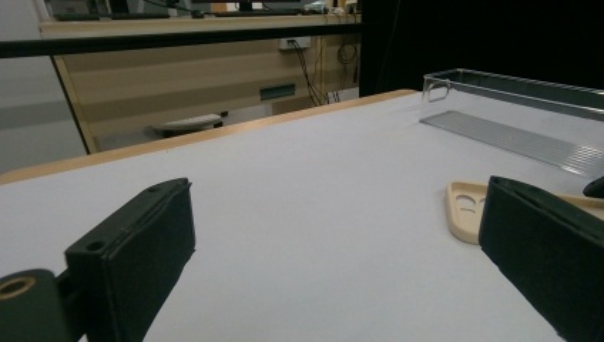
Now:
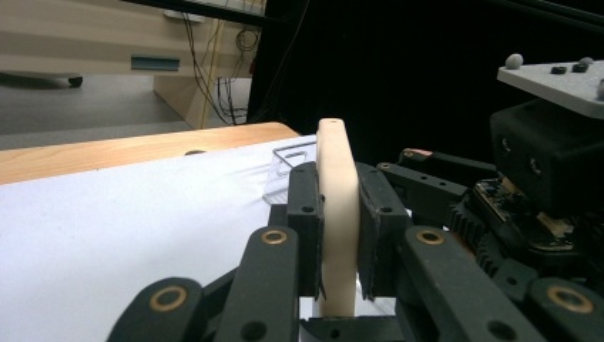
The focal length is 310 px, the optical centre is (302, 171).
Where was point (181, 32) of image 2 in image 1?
[294, 59]
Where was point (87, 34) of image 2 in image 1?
[229, 79]
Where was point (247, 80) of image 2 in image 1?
[353, 90]
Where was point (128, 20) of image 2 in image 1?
[255, 61]
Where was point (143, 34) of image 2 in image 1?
[266, 69]
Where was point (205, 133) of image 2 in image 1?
[351, 101]
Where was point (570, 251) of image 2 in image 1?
moved
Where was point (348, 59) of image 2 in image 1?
[451, 35]
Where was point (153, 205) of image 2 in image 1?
[341, 131]
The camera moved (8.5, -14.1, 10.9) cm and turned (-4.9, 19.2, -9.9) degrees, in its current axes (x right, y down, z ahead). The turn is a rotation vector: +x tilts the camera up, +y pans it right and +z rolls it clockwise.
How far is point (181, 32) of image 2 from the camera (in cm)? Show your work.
Match in image 1: (294, 59)
Lens distortion: small
Without the rotation = (294, 59) rotated by (4.9, -19.2, 9.9) degrees = (208, 11)
Parallax in x = 208 - 181 = 27 px
Pixels from centre = 208 - 302 = -94 px
Depth = (focal length * move right - pixels from centre * move ahead) / parallax = (310 * 8.5 - (-94) * 10.9) / 27 = (2635 - (-1024.6)) / 27 = 3659.6 / 27 = 135.5 cm
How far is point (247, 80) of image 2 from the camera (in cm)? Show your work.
Match in image 1: (353, 90)
Lens distortion: small
Without the rotation = (353, 90) rotated by (4.9, -19.2, 9.9) degrees = (264, 63)
Parallax in x = 264 - 247 = 17 px
Pixels from centre = 264 - 302 = -38 px
Depth = (focal length * move right - pixels from centre * move ahead) / parallax = (310 * 8.5 - (-38) * 10.9) / 17 = (2635 - (-414.2)) / 17 = 3049.2 / 17 = 179.4 cm
